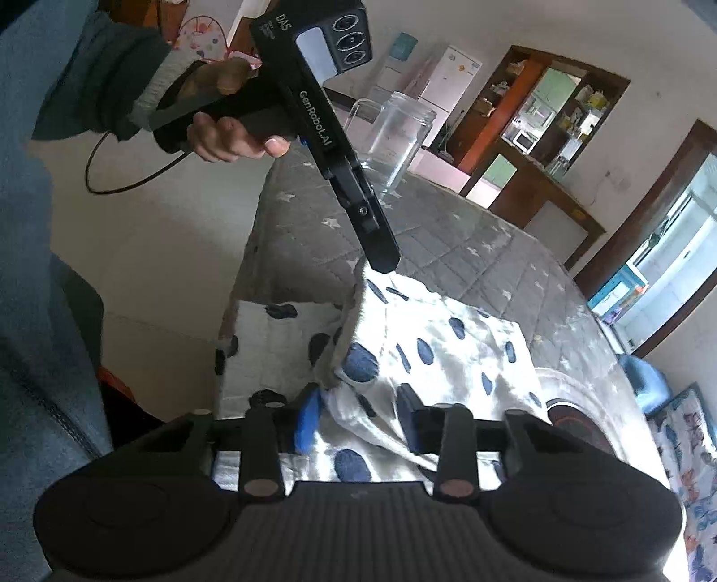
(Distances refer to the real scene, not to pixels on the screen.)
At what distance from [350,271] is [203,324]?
0.869 metres

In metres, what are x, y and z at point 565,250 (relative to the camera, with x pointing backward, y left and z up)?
(-2.226, -1.614, 0.502)

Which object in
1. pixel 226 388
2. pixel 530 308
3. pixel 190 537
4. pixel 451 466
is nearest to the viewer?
pixel 190 537

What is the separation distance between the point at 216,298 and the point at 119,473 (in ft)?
3.777

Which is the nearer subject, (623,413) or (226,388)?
(226,388)

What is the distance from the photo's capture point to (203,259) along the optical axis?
3.877ft

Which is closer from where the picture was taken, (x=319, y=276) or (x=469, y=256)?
(x=319, y=276)

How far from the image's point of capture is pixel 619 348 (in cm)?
269.0

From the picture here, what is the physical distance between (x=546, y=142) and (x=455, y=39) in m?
1.816

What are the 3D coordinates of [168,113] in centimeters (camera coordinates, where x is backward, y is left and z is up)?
(-18.6, 14.5, 15.2)

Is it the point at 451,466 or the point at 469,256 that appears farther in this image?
the point at 469,256

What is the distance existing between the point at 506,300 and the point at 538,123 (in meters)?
4.463

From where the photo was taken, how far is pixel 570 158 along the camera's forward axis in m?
2.382

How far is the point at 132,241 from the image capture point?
1.064 metres

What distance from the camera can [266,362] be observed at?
0.179 meters

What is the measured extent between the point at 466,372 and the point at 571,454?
0.176 metres

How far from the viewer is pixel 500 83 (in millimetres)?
3232

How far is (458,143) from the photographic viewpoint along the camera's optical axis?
3758mm

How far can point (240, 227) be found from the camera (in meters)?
1.404

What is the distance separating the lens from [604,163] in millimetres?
1954

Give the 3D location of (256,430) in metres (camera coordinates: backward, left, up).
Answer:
(-0.078, 0.026, -0.029)

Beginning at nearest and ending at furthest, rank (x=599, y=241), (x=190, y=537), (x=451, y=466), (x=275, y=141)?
(x=190, y=537)
(x=451, y=466)
(x=275, y=141)
(x=599, y=241)

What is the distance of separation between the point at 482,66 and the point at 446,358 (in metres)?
4.595
